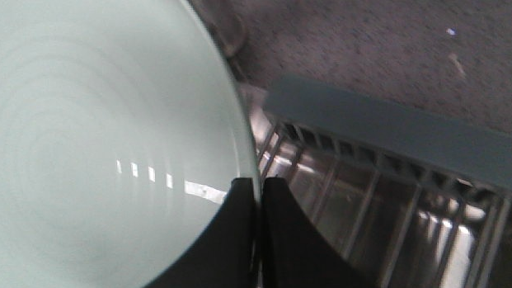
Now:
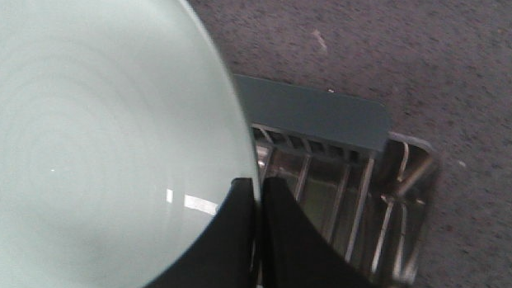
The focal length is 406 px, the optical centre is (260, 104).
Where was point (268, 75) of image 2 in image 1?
[395, 98]
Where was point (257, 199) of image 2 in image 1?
on the gripper
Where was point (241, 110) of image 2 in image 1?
moved
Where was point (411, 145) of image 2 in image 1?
out of view
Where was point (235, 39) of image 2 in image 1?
[357, 55]
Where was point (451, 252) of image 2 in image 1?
out of view
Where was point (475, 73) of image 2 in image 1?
out of view
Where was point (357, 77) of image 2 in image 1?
[502, 110]
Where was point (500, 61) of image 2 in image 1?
out of view
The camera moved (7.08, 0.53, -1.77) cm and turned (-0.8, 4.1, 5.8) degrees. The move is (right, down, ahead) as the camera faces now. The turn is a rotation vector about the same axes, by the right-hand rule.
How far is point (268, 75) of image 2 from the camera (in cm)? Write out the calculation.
Match in image 1: (395, 98)
Lens distortion: small
Without the rotation = (395, 98) rotated by (0.8, -4.1, -5.8) degrees = (362, 81)
Shift in x = 362 - 268 = 94 px
Pixels from centre = 362 - 260 = 102 px
Depth = (focal length * move right - pixels from centre * move ahead) / shift = (406 * 7.08 - 102 * (-1.77)) / 94 = (2874.48 - (-180.54)) / 94 = 3055.02 / 94 = 32.5 cm
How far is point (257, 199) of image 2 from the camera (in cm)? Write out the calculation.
Match in image 1: it moves with the camera, so can't triangulate
Depth: about 10.3 cm
